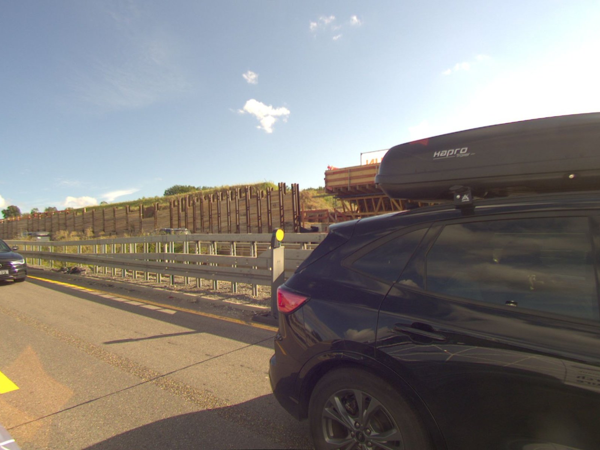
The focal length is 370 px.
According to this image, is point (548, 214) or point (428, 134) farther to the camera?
point (428, 134)

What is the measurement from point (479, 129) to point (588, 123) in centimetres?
47

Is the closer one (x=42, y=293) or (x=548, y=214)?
(x=548, y=214)

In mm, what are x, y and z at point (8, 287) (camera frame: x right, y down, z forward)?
(-8348, 1733, 10135)

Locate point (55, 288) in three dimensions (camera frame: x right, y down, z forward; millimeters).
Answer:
(-6747, 1710, 9847)

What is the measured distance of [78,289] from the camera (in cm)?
948

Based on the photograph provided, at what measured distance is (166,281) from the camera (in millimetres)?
10396

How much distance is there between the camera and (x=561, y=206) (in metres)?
1.70

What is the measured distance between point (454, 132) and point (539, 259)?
0.84 m

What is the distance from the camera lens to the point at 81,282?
36.2ft

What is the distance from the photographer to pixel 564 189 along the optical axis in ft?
5.91

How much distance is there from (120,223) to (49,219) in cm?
2339

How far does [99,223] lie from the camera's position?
152 feet

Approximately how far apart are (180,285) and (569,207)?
30.7 feet

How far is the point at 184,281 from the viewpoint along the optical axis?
33.7 feet

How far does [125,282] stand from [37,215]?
209 feet

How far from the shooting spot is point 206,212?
110 ft

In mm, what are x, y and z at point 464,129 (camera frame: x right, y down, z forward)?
(910, -515, 2159)

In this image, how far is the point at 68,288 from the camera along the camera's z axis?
9767mm

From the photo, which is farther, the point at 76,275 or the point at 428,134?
the point at 76,275

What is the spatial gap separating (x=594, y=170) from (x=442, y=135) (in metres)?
0.72

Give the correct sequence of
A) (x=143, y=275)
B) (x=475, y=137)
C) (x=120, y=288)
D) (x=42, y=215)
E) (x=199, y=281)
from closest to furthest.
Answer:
(x=475, y=137)
(x=199, y=281)
(x=120, y=288)
(x=143, y=275)
(x=42, y=215)

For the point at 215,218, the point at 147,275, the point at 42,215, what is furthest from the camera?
the point at 42,215
